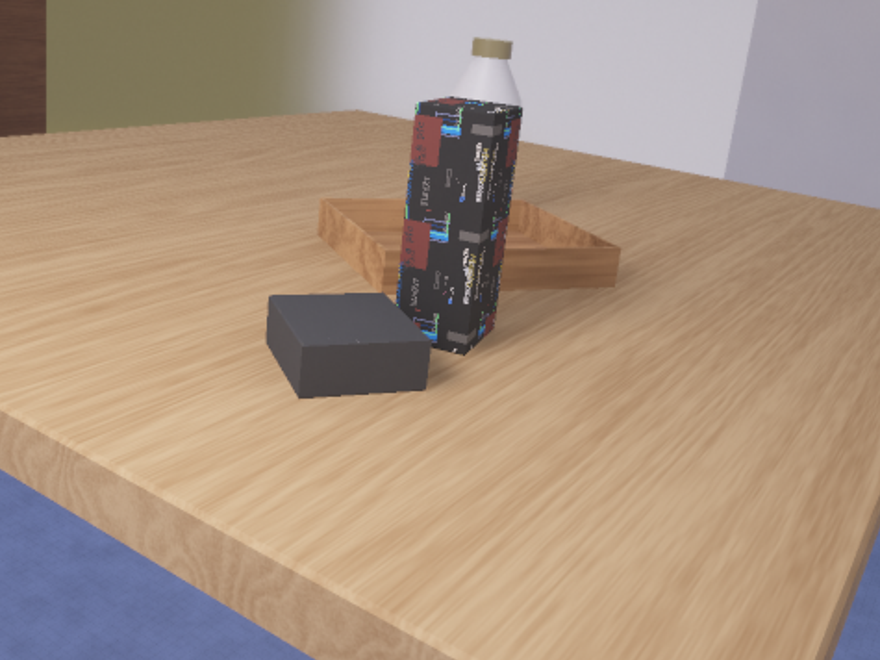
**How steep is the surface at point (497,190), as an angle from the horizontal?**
90°

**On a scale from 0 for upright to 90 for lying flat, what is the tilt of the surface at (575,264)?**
0°

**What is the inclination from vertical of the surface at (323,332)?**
90°

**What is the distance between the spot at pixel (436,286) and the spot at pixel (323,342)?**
3.3 inches

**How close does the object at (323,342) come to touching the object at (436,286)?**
0.3 inches

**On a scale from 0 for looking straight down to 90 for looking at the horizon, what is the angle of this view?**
70°

